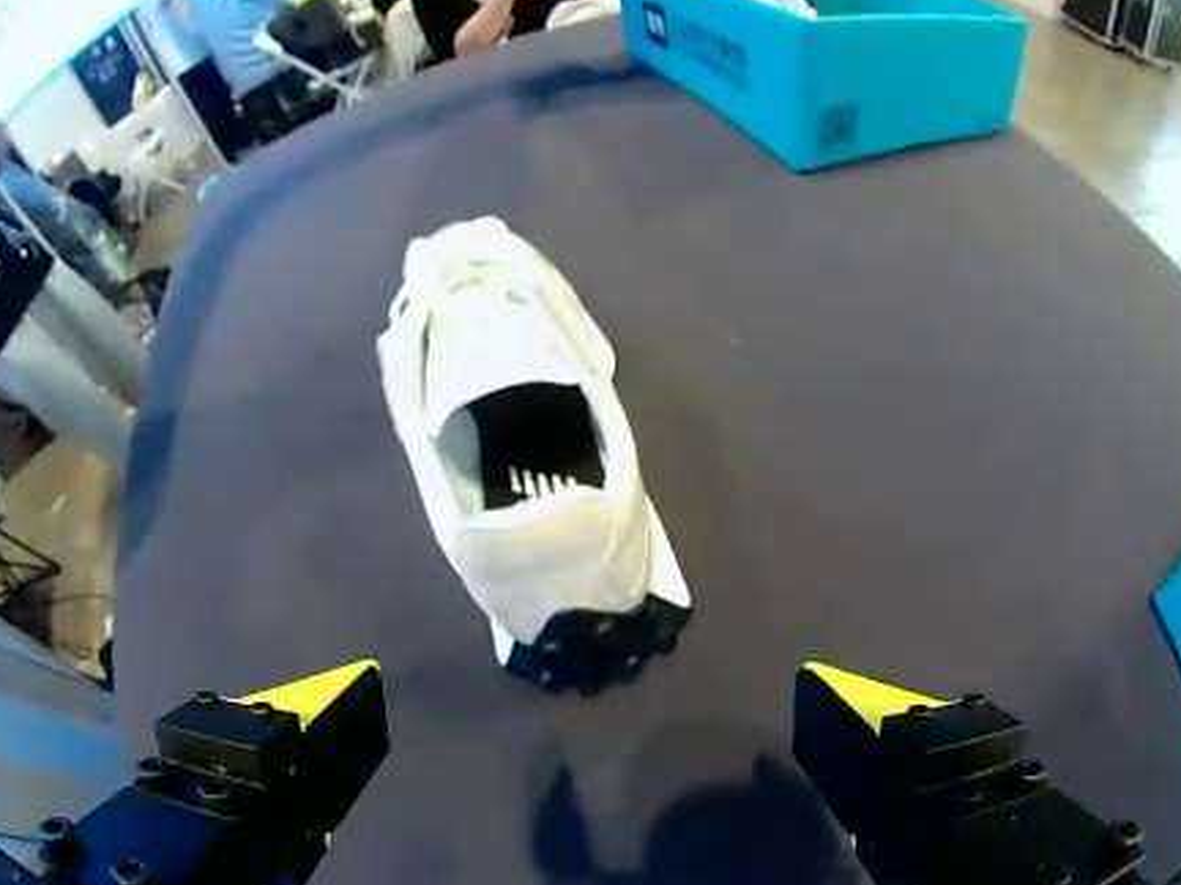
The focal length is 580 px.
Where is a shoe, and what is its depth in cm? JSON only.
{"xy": [496, 364], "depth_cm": 22.2}
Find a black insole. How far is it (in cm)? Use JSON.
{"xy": [534, 427], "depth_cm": 27.8}
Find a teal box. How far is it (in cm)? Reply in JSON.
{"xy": [903, 64], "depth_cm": 33.5}
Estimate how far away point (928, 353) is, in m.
0.308
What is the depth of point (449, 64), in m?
0.709
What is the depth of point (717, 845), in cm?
20.6
